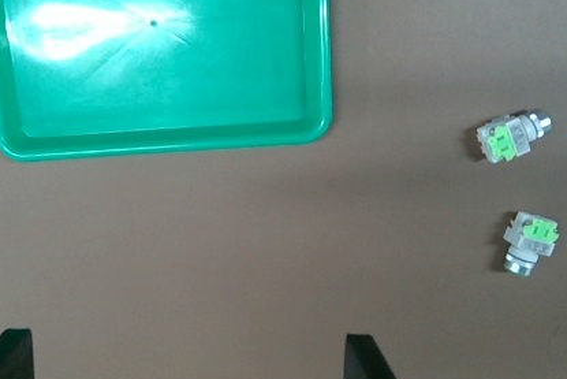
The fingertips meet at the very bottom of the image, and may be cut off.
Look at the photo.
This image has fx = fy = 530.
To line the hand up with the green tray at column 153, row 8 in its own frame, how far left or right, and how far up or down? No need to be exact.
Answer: You'd move 6 centimeters to the left and 18 centimeters up.
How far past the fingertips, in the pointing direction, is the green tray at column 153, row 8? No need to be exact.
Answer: The green tray at column 153, row 8 is 37 centimeters ahead.
